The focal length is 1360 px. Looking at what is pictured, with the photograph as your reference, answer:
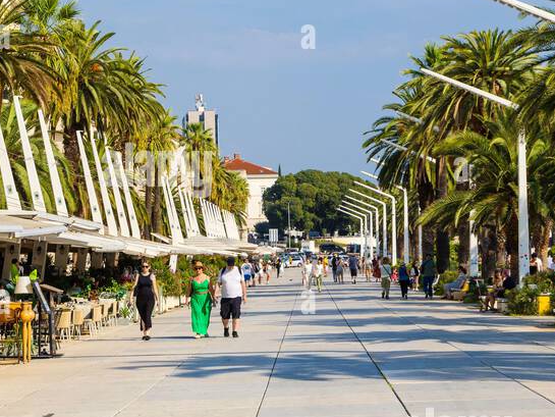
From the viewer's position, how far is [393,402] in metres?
15.6

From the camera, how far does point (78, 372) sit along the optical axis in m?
21.7

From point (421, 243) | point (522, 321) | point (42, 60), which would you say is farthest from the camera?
point (421, 243)

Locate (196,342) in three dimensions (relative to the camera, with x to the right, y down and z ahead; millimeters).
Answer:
(-1747, 2862, 29112)

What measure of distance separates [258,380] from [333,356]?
15.0 ft

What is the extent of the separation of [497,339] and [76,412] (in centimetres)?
1405

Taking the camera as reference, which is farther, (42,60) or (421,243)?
(421,243)

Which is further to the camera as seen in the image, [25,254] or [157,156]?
[157,156]

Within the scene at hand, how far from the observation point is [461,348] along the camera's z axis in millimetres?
25095

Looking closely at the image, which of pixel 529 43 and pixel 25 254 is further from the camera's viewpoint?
pixel 529 43

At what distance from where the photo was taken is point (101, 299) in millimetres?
36611

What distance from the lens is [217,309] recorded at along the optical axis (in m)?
54.7

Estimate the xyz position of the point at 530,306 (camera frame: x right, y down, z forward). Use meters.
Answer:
(7.20, 2.80, 39.74)

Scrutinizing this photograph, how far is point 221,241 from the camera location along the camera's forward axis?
6588 centimetres

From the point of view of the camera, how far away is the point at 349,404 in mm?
15548

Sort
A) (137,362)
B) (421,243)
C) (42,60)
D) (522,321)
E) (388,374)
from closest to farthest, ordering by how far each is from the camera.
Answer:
(388,374), (137,362), (522,321), (42,60), (421,243)

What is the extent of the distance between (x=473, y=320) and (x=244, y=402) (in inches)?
856

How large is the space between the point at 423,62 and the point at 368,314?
2853cm

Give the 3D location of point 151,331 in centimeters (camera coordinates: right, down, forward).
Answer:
(-320, 313, 3436)

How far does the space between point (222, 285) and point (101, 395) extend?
41.1 feet

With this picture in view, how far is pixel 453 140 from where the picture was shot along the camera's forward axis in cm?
5292

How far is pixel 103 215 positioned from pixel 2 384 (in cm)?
4133

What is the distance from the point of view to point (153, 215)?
70.5 metres
